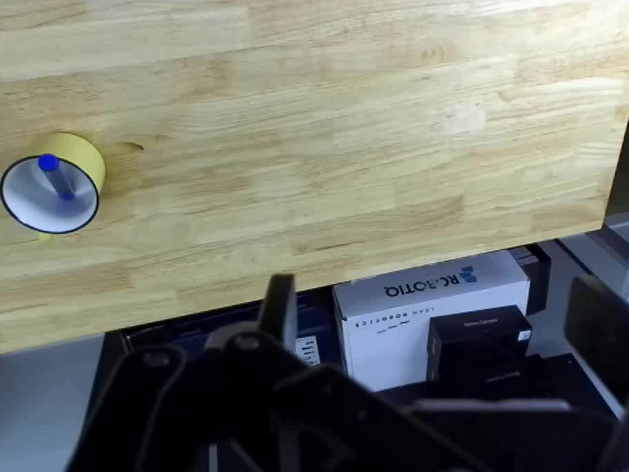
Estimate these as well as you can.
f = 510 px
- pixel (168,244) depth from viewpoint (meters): 0.725
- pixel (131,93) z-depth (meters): 0.608
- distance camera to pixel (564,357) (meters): 1.162
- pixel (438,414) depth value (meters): 0.095
